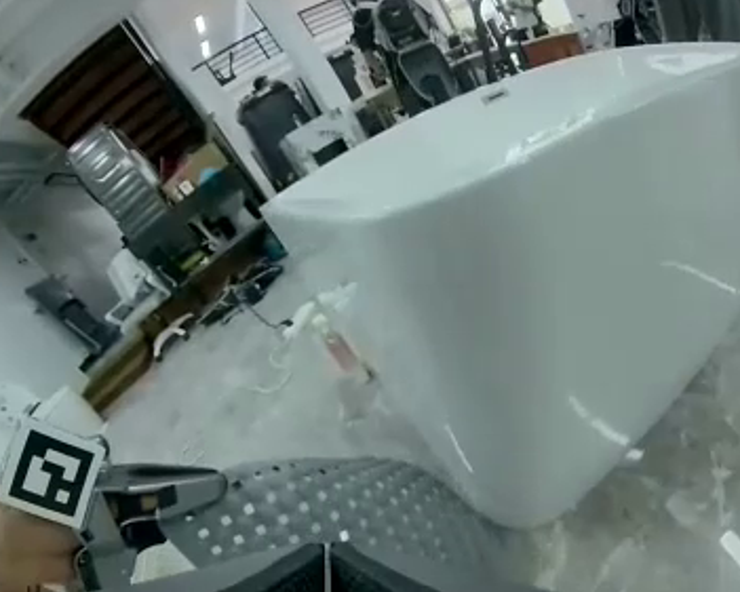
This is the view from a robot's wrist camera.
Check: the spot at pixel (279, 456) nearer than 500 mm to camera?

No

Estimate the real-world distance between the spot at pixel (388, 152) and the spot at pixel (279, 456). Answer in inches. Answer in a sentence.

The estimated distance from the spot at pixel (279, 456) to the spot at pixel (388, 152) is 36.0 in.

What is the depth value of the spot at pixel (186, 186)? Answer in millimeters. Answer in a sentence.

The camera sees the spot at pixel (186, 186) at a depth of 2449 mm.

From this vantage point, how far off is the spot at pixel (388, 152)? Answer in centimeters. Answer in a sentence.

Measured from the camera, the spot at pixel (388, 152) is 84.2 cm away.

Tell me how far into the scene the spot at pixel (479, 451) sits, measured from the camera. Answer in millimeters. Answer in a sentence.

The spot at pixel (479, 451) appears at a camera distance of 339 mm.

